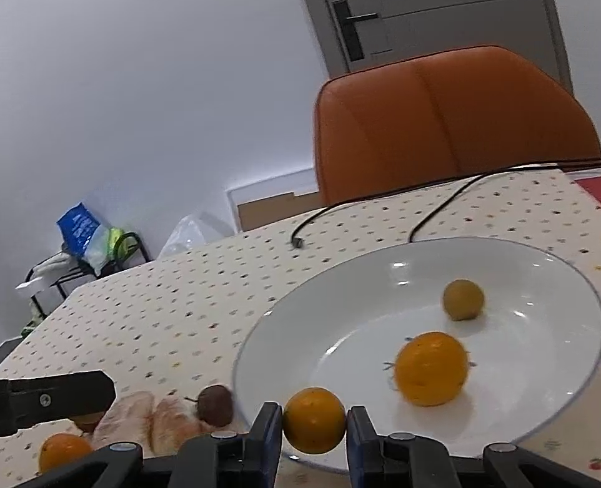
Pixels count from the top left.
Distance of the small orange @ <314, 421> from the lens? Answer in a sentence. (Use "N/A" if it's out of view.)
In this image, the depth of the small orange @ <314, 421> is roughly 11.7 cm.

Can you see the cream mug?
nope

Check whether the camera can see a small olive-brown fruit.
yep

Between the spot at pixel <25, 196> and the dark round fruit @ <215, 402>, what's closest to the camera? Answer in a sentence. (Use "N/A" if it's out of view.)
Of the spot at pixel <25, 196> and the dark round fruit @ <215, 402>, the shallower in depth is the dark round fruit @ <215, 402>.

